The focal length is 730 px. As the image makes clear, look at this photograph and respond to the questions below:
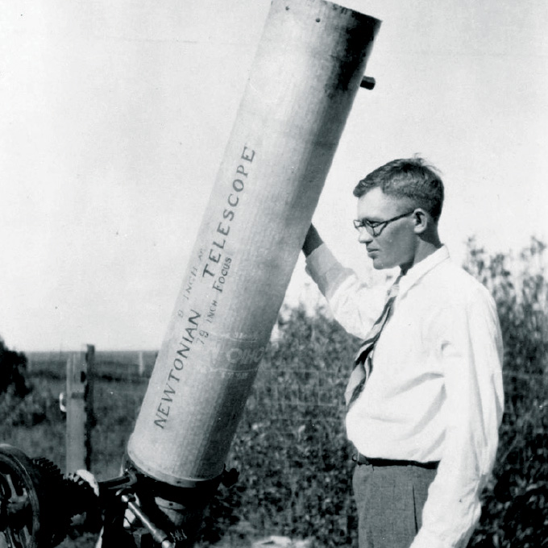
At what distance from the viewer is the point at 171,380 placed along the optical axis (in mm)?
2510

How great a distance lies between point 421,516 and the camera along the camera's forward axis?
2.39 metres

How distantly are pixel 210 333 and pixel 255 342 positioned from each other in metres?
0.16

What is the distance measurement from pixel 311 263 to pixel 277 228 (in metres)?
0.53

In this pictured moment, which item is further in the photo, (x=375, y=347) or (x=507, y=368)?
(x=507, y=368)

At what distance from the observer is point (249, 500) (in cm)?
464

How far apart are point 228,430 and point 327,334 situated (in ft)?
7.18

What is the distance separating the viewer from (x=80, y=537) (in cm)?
510

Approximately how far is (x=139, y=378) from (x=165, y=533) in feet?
25.6

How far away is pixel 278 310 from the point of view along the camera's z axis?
8.37 feet

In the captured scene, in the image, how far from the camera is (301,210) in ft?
8.02

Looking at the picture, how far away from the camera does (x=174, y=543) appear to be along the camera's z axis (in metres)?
2.32

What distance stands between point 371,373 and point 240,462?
235 centimetres

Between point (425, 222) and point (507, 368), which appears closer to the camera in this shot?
point (425, 222)

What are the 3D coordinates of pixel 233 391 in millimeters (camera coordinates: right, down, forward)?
(-139, 399, 2496)

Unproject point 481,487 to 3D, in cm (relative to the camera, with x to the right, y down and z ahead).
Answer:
(60, 62, 212)

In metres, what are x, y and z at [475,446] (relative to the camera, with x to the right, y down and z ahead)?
(0.57, 0.49, 2.10)

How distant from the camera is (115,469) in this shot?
646 centimetres

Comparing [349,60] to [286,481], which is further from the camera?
[286,481]

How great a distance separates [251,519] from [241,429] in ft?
1.93

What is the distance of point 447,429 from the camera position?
2170 mm
